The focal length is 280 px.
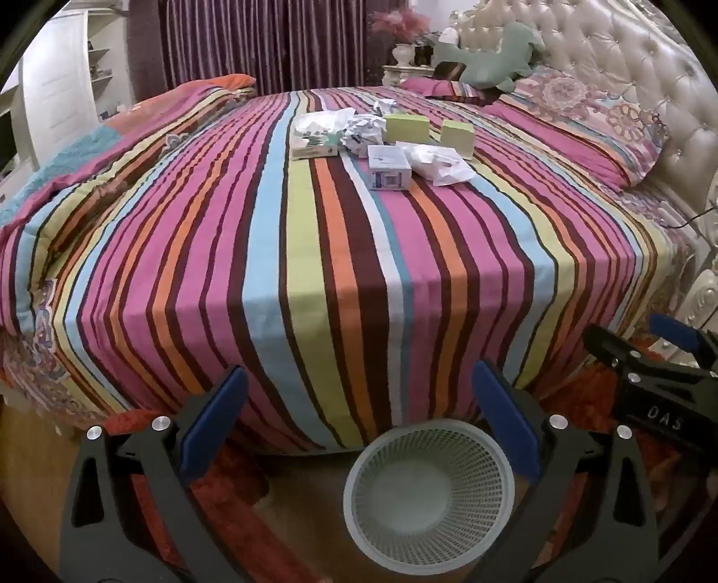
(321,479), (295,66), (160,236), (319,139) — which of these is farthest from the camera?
(295,66)

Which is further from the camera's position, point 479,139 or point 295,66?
point 295,66

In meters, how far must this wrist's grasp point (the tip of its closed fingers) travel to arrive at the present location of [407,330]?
0.111

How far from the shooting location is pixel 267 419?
29.0 cm

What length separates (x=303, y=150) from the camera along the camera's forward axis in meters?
0.363

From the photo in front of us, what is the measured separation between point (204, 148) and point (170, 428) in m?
0.616

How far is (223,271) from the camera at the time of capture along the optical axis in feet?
0.733

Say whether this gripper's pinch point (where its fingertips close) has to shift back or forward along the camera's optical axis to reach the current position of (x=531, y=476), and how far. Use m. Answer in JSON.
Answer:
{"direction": "back", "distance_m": 0.079}

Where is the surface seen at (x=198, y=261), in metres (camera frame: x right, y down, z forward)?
(-0.154, -0.029, 0.231)

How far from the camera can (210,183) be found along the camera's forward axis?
338mm

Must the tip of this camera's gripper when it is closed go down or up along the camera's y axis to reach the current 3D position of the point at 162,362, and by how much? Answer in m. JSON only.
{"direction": "down", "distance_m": 0.035}

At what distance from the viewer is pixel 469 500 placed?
0.357 meters

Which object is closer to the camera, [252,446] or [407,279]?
[407,279]

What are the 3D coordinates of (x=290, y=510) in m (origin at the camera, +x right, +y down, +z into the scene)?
(-0.142, 0.453, 0.426)

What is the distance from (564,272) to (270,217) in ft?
1.039

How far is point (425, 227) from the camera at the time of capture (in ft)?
0.822

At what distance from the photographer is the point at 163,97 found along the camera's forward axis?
1.846 feet

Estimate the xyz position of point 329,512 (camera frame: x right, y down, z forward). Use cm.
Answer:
(-6.0, 44.7, 42.4)

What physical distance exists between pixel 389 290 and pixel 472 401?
0.242 metres

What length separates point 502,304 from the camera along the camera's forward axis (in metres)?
0.233

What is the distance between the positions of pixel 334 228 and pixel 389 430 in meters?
0.287

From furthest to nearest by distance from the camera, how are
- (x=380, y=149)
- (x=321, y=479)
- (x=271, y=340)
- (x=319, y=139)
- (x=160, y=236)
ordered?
(x=321, y=479), (x=319, y=139), (x=380, y=149), (x=160, y=236), (x=271, y=340)

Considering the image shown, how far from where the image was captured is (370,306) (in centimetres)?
21.9

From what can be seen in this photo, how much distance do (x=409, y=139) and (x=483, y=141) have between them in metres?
0.196

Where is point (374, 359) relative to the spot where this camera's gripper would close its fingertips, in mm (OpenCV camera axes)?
(15, 29, 120)

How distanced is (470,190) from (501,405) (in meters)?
0.294

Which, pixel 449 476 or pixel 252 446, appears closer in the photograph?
pixel 252 446
